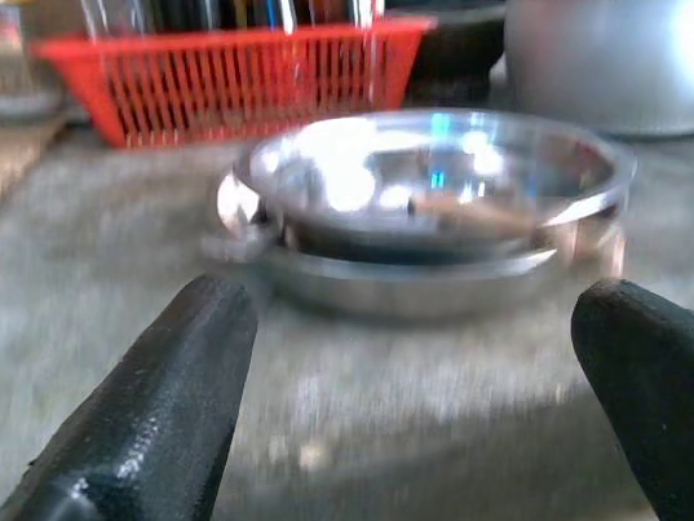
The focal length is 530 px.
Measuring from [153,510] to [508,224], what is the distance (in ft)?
0.448

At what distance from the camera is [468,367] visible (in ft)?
0.576

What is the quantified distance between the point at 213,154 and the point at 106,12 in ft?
0.430

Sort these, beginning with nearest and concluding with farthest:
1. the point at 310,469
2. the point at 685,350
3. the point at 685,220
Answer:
the point at 685,350
the point at 310,469
the point at 685,220

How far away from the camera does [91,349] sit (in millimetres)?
196

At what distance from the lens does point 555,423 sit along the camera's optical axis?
0.552 ft

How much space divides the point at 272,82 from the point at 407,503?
351mm

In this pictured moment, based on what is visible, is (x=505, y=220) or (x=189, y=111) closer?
(x=505, y=220)

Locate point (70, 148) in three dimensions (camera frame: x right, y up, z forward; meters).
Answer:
(-0.228, 0.093, 0.442)

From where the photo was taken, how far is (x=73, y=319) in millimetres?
214

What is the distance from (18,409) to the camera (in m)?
0.171

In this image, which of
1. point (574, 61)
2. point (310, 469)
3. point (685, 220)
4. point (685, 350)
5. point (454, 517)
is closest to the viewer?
point (685, 350)

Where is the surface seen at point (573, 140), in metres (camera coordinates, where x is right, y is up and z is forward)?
(0.106, 0.056, 0.240)

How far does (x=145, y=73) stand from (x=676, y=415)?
41.0 cm

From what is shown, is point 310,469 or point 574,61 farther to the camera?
point 574,61

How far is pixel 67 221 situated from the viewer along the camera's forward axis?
307 mm

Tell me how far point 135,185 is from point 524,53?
0.318m

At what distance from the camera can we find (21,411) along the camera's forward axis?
169 millimetres

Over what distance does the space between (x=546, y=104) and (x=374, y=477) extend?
36.5 centimetres

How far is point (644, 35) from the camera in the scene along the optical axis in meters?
0.352

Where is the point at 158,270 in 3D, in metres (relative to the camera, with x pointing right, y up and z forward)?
(-0.087, -0.005, 0.248)

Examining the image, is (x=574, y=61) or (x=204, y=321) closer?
(x=204, y=321)

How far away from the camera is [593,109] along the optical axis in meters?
0.398
